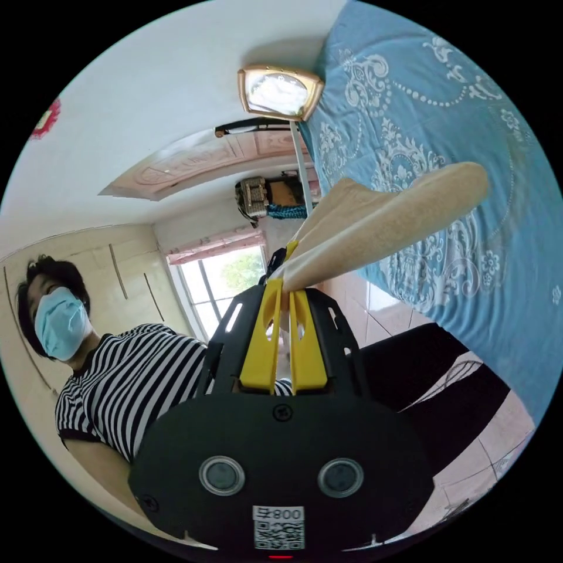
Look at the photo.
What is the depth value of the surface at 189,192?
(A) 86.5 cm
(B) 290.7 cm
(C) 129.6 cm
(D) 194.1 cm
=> (D)
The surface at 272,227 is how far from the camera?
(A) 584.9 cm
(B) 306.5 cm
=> (B)
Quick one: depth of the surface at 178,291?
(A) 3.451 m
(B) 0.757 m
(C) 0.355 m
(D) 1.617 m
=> (A)
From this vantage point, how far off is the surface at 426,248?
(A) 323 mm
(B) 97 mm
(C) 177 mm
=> (A)
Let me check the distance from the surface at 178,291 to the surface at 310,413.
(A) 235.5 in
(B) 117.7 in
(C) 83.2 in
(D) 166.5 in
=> (D)
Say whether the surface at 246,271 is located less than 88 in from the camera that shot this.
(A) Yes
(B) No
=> (B)
